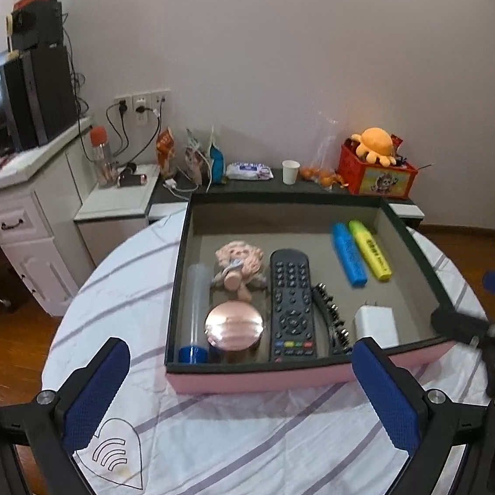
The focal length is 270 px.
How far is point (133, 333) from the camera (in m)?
0.25
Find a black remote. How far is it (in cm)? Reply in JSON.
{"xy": [292, 326], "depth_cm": 24.7}
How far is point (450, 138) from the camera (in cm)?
106.3
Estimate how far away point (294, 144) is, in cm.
111.5
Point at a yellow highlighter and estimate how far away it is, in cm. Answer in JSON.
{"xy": [367, 245], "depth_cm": 33.1}
